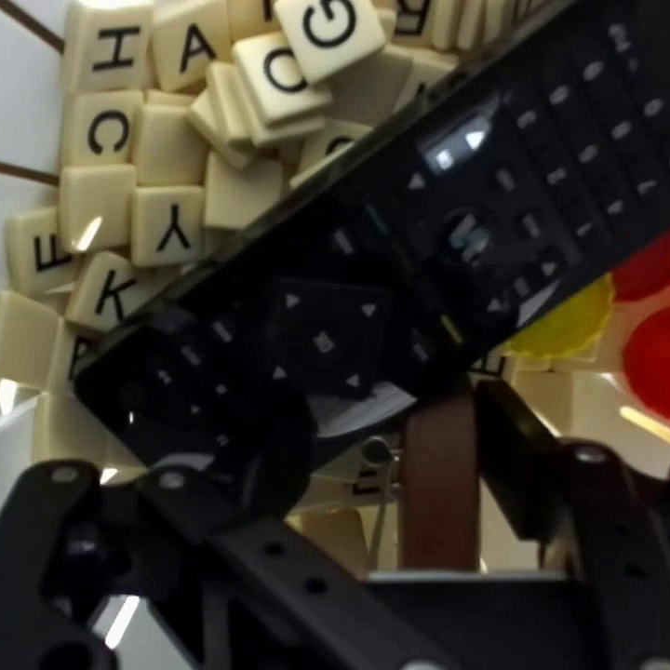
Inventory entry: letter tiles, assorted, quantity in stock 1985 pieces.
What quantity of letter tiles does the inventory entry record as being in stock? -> The inventory entry records 1985 pieces in stock.
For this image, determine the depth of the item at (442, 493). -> 5.8 inches
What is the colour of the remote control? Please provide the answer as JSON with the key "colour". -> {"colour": "black"}
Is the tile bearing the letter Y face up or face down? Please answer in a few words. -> Face up
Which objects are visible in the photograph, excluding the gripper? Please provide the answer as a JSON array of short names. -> ["remote control", "letter tiles", "yellow disc-like object", "red round objects", "brown strip-like object"]
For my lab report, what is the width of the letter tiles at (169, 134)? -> 0.7 inches
